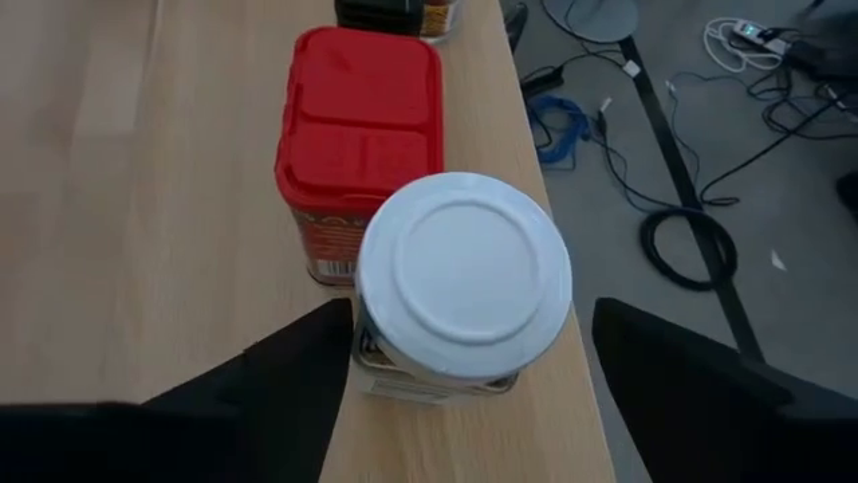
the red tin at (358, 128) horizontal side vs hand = Left
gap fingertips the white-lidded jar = 1 inch
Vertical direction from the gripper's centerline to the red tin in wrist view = Up
